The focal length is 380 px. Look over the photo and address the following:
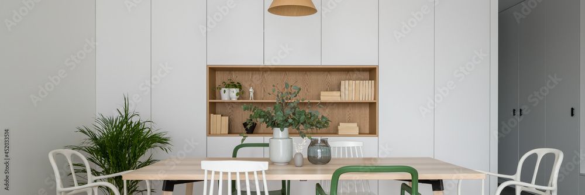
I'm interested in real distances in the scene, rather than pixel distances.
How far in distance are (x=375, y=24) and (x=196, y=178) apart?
2628 mm

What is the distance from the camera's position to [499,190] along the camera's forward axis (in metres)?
2.36

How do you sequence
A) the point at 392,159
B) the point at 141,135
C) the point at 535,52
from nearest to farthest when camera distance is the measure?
the point at 392,159
the point at 141,135
the point at 535,52

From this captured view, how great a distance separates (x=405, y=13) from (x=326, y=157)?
2185mm

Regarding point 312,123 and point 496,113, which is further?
point 496,113

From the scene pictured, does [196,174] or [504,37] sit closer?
[196,174]

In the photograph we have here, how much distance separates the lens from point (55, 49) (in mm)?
3346

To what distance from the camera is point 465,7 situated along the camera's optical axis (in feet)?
13.2

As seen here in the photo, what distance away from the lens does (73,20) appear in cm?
361

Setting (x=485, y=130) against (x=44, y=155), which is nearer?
(x=44, y=155)

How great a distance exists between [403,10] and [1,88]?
3.60 metres

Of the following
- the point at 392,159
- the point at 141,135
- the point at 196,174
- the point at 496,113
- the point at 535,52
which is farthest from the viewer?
the point at 535,52

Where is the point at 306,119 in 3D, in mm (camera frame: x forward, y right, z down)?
(2447, 93, 144)

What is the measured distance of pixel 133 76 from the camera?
3.95m

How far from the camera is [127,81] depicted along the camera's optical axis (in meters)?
3.95

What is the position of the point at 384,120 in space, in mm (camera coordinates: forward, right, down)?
(4008, 975, 248)

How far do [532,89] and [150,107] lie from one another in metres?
4.94

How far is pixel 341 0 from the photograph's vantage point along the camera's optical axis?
4.01 meters

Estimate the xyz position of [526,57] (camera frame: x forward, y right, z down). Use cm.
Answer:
(534, 329, -57)

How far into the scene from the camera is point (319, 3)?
13.1 ft

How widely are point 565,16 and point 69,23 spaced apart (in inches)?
216

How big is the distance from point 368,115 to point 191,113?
2.00 metres

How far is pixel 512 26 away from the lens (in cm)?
577
